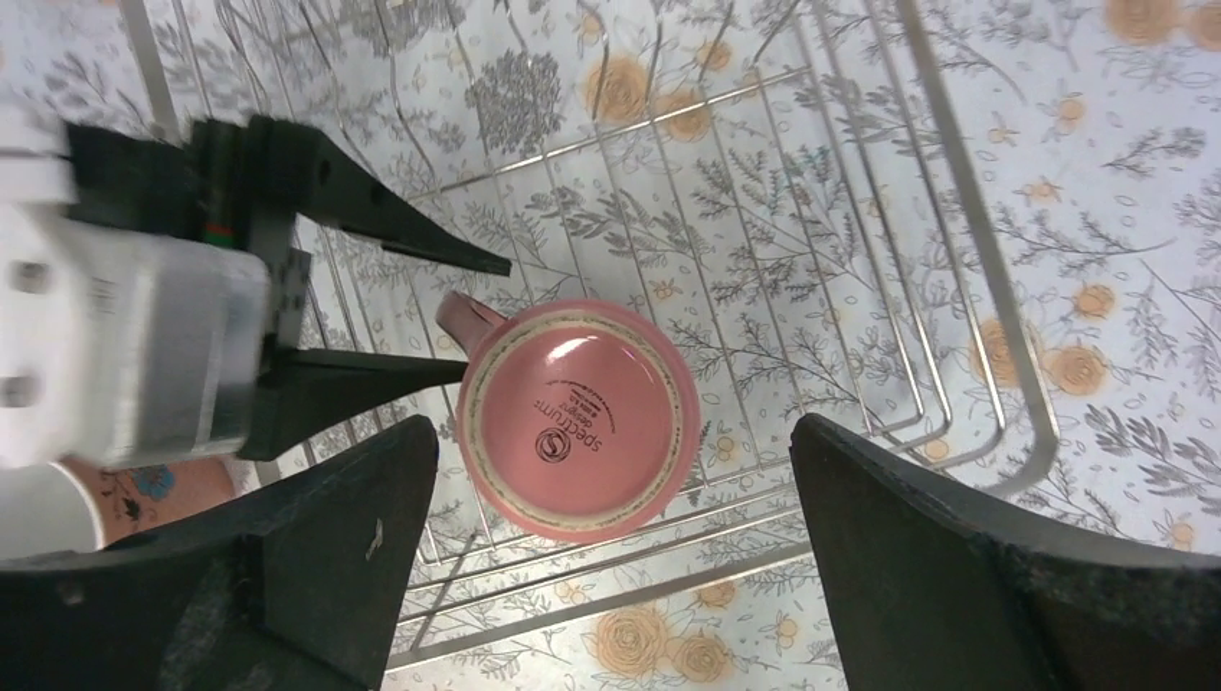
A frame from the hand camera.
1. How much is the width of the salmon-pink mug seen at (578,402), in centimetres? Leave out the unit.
8.4
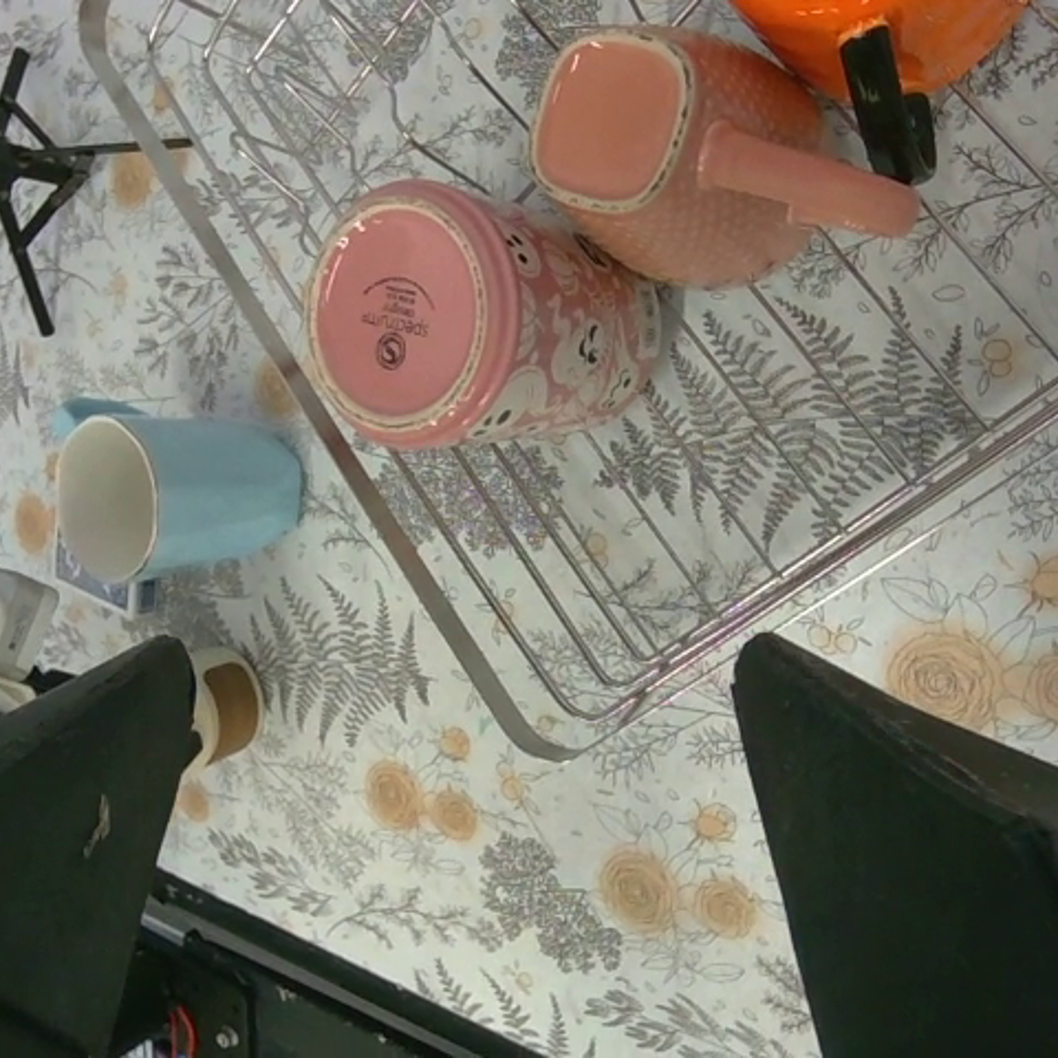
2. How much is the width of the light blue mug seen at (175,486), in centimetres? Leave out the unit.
7.3
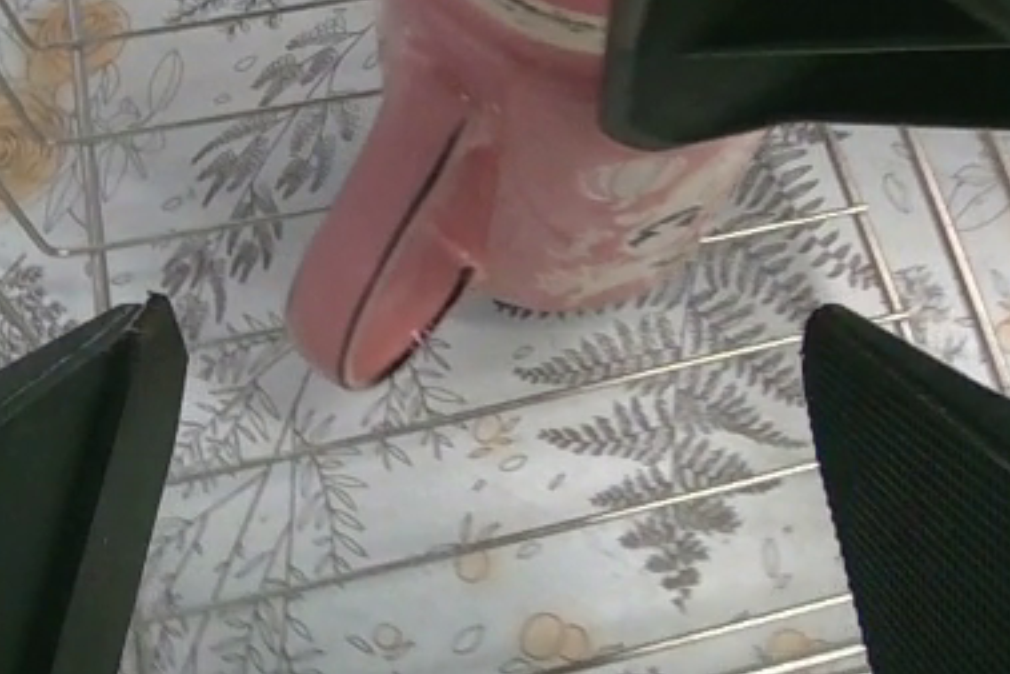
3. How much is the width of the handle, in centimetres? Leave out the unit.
3.0
